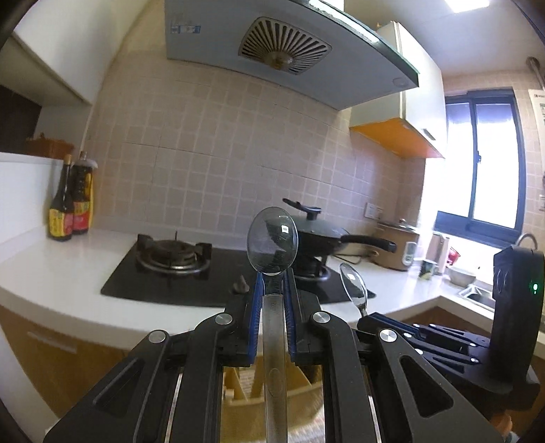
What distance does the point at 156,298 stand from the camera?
1.183 ft

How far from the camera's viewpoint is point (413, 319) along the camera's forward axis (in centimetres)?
58.8

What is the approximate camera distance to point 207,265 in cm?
58.7

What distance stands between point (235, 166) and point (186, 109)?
325 millimetres

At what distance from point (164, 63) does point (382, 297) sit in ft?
4.00

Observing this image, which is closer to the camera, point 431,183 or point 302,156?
point 302,156

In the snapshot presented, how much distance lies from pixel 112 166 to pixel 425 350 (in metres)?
0.98

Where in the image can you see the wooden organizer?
(246, 381)

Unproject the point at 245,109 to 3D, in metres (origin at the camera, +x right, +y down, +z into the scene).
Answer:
(-0.116, -0.479, 0.830)

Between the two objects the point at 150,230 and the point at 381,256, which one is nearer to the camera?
the point at 150,230

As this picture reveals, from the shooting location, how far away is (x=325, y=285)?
625mm

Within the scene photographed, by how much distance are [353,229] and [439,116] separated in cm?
88.0

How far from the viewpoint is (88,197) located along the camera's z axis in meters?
0.57

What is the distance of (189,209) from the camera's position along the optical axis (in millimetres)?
820

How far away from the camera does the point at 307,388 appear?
0.631ft

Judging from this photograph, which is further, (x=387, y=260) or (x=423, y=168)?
(x=423, y=168)

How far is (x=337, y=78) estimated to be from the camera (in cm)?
72.5

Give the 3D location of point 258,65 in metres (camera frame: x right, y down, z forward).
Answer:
(-0.061, -0.665, 0.750)
